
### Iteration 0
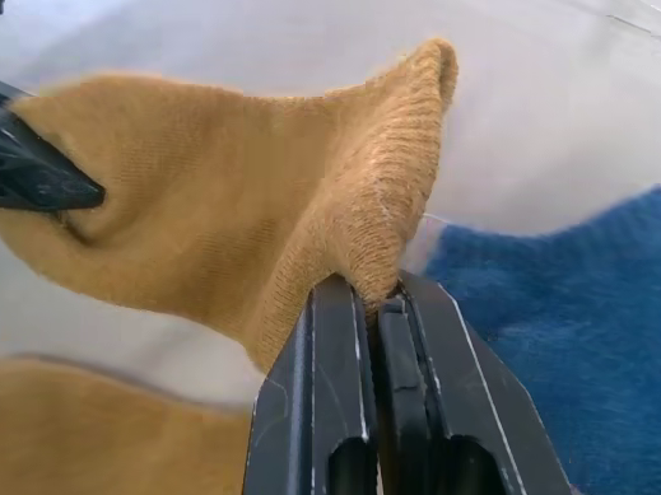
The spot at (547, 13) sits 0.234 m from the camera.
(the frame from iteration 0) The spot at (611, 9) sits 0.231 m from the camera.

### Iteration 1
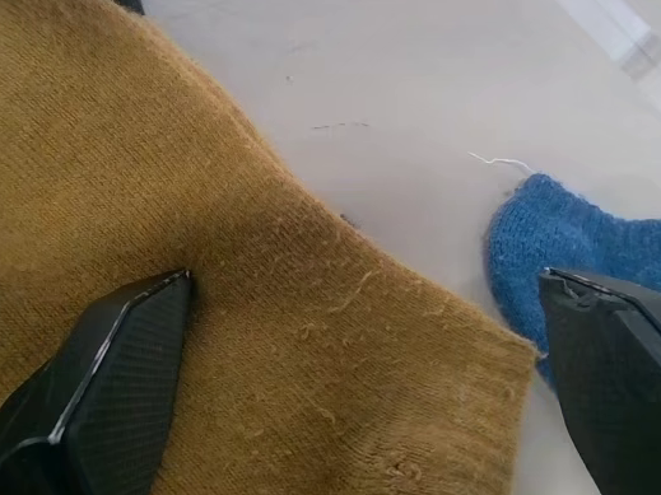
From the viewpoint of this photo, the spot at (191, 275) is 0.095 m away.
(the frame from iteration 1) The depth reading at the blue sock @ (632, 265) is 0.139 m.
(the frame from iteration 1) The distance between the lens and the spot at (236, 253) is 0.096 m.
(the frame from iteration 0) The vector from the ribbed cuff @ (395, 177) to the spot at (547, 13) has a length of 0.196 m.
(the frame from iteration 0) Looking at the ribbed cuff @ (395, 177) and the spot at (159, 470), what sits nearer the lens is the ribbed cuff @ (395, 177).
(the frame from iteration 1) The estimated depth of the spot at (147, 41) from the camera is 0.101 m.
